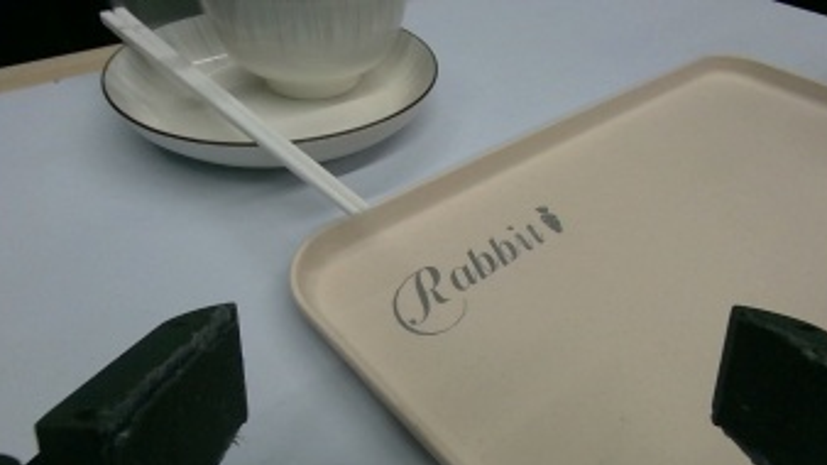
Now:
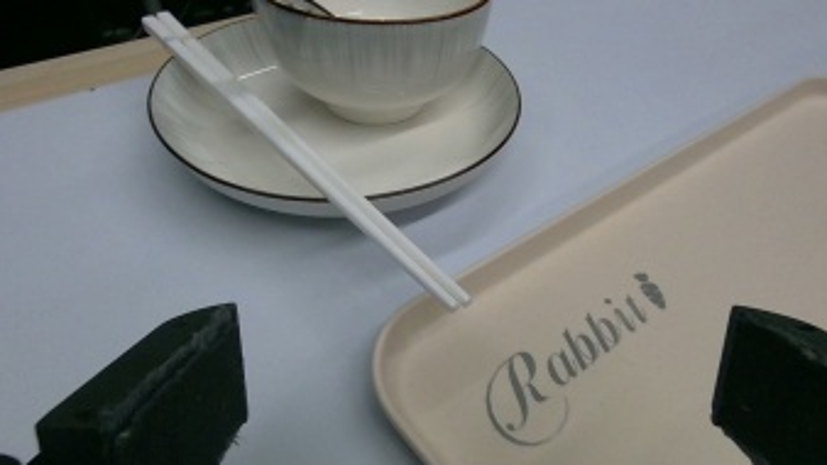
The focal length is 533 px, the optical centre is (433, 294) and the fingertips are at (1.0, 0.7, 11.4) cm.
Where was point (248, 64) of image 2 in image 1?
[198, 53]
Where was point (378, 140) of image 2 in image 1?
[313, 111]
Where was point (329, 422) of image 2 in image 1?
[256, 326]
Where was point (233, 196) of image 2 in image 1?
[176, 150]
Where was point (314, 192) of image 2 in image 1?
[245, 138]
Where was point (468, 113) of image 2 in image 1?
[396, 88]
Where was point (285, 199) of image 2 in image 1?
[219, 145]
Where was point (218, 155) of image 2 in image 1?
[168, 123]
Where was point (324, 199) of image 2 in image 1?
[253, 143]
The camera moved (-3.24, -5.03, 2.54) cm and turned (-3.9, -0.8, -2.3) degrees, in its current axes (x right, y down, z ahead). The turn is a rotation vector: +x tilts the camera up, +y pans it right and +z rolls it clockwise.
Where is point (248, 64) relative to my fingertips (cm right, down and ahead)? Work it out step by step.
Match in image 1: (198, 53)
Lens distortion: small
With the camera's turn undone = (198, 53) rotated by (3.9, 0.8, 2.3) degrees = (210, 0)
Shift in y = 0 − 64 = -64 px
Pixels from centre = 0 − 294 = -294 px
Depth = (focal length × move down − pixels from centre × move ahead) ÷ shift = (533 × (-5.03) − (-294) × 2.54) ÷ (-64) = (-2680.99 − (-746.76)) ÷ (-64) = -1934.23 ÷ (-64) = 30.2 cm
Right of the camera = (x − centre x) × depth ÷ focal length = (248 − 433) × 30.2 ÷ 533 = -10.5 cm
Down from the camera = (y − centre y) × depth ÷ focal length = (64 − 294) × 30.2 ÷ 533 = -13.0 cm
Offset = (right, down, depth) − fingertips = (-10.5, -13.0, 30.2) − (1.0, 0.7, 11.4) = (-11.5, -13.7, 18.8) cm
Between the fingers? no
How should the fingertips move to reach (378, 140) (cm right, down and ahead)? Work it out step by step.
Match in image 1: (313, 111)
Lens distortion: small
With the camera's turn undone = (313, 111) rotated by (3.9, 0.8, 2.3) degrees = (326, 65)
Shift in y = 65 − 140 = -75 px
Pixels from centre = 65 − 294 = -229 px
Depth = (focal length × move down − pixels from centre × move ahead) ÷ shift = (533 × (-5.03) − (-229) × 2.54) ÷ (-75) = (-2680.99 − (-581.66)) ÷ (-75) = -2099.33 ÷ (-75) = 28.0 cm
Right of the camera = (x − centre x) × depth ÷ focal length = (378 − 433) × 28.0 ÷ 533 = -2.9 cm
Down from the camera = (y − centre y) × depth ÷ focal length = (140 − 294) × 28.0 ÷ 533 = -8.1 cm
Offset = (right, down, depth) − fingertips = (-2.9, -8.1, 28.0) − (1.0, 0.7, 11.4) = (-3.9, -8.8, 16.6) cm
Between the fingers? no
